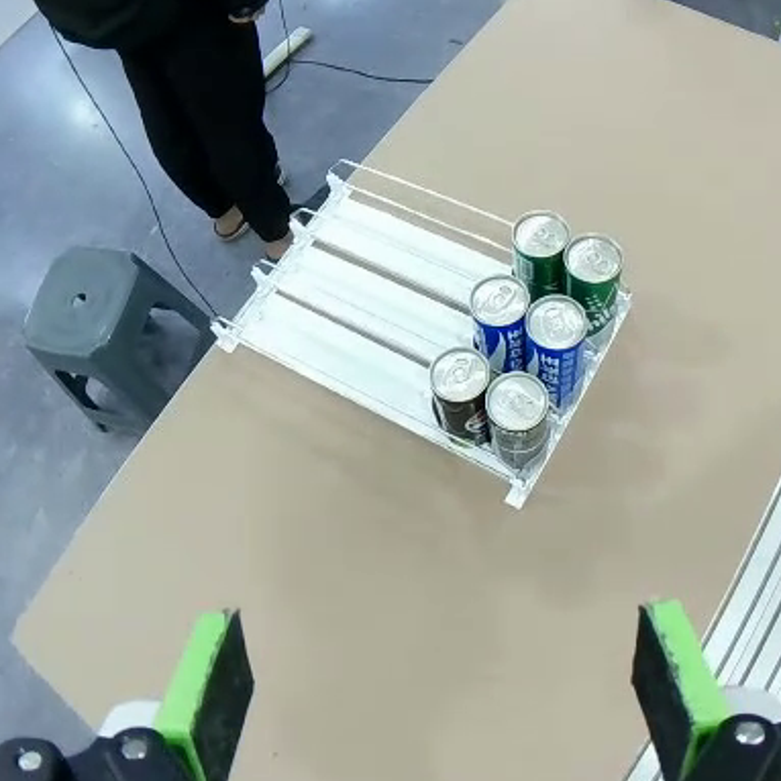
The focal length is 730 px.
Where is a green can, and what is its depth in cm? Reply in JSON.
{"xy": [592, 257], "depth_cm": 62.0}
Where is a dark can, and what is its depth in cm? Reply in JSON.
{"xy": [461, 374], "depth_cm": 61.0}
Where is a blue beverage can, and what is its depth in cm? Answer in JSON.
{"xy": [555, 319], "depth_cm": 59.9}
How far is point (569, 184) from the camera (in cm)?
82.8
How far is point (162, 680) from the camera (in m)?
0.650
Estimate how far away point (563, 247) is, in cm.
63.0
